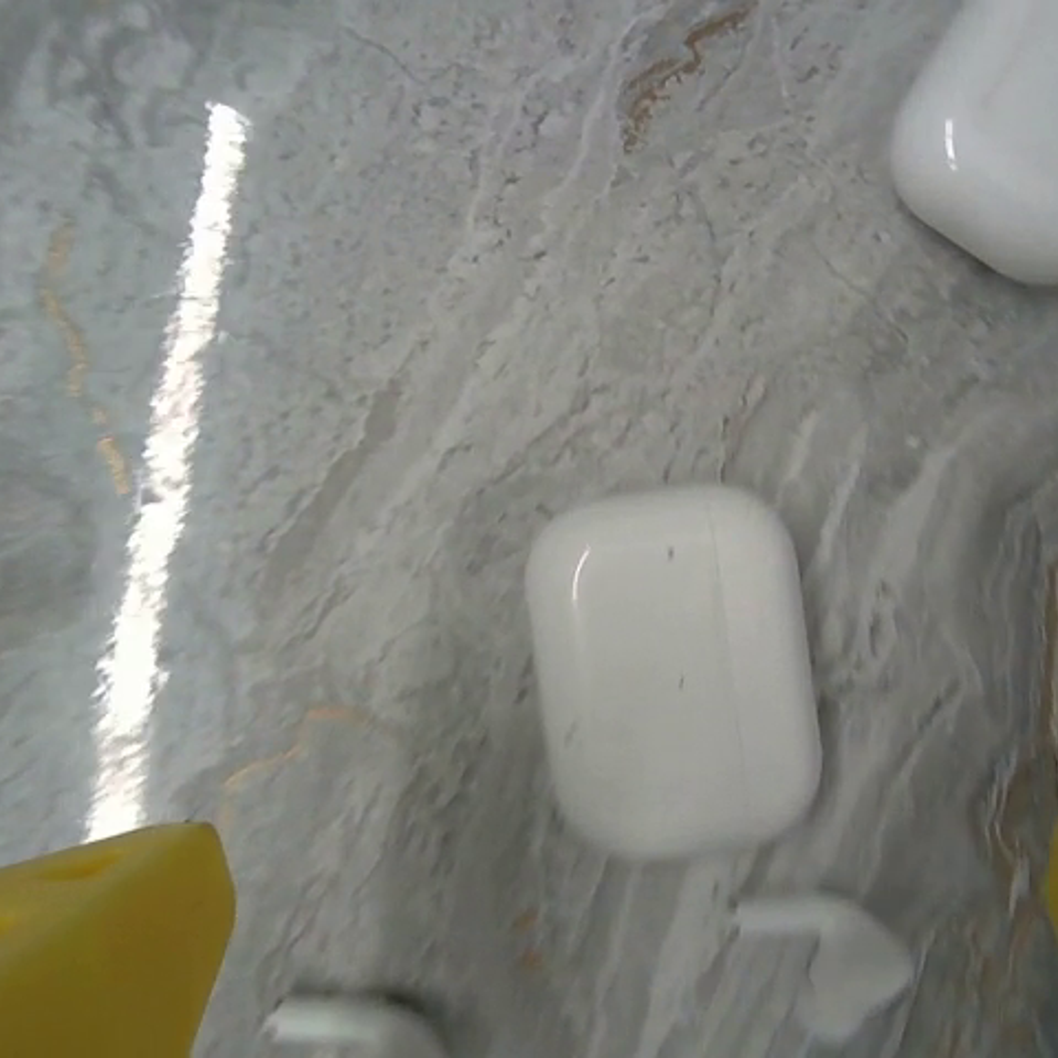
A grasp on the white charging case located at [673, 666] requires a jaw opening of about 4.4 cm.
